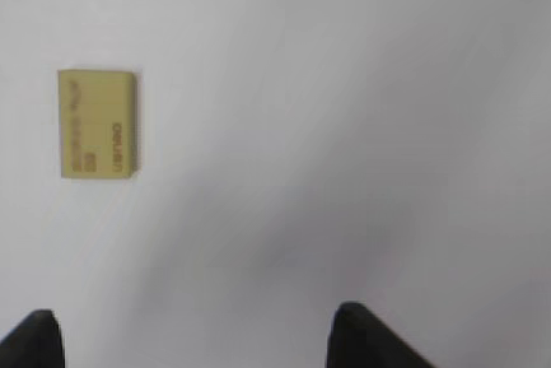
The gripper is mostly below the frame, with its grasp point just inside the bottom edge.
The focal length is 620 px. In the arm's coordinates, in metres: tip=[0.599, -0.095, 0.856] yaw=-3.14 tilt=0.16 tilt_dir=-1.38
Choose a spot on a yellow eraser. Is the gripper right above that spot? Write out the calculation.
Yellow eraser: pixel (97, 99)
Where the gripper would land: (202, 231)
Offset right in the image ≈ -0.031 m
Offset up in the image ≈ 0.042 m
Image right, in the arm's axes = (cos(yaw), sin(yaw)) = (cos(-3.14), sin(-3.14)) = (-1.000, -0.002)
Image up, in the arm's axes = (-sin(yaw), cos(yaw)) = (0.002, -1.000)
Move = offset right × image right + offset up × image up = -0.031 × (-1.000, -0.002) + 0.042 × (0.002, -1.000) = (0.031, -0.042) m
Target = tip + move = (0.599, -0.095) + (0.031, -0.042) = (0.630, -0.137) m
Distance to move = √(0.031² + (-0.042)²) = 0.052 m
Lined up (within 0.02 m)? 0.052 ≥ 0.02, so no
